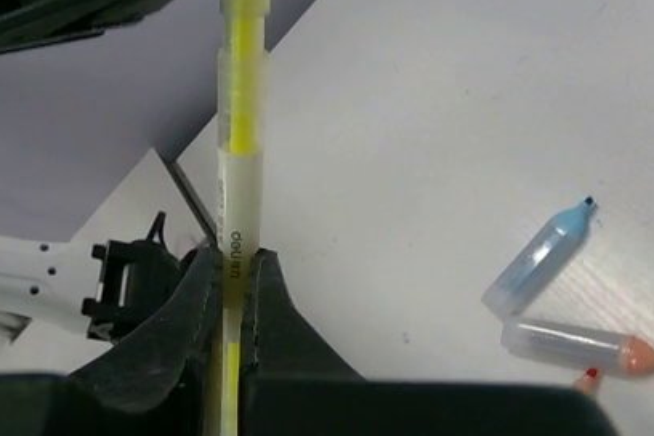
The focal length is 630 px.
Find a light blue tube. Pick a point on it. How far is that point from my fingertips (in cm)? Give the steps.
Where the fingertips would meet: at (239, 265), depth ≈ 14.9 cm
Light blue tube: at (550, 249), depth ≈ 43.1 cm
Forward = object depth - fingertip depth = 43.1 - 14.9 = 28.2 cm
Right of the fingertips ≈ 20.3 cm
Down from the fingertips ≈ 2.5 cm
Distance = √(forward² + right² + down²) = √(28.2² + 20.3² + 2.5²) = 34.8 cm
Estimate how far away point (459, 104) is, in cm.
54.5
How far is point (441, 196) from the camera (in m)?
0.515
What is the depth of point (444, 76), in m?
0.569
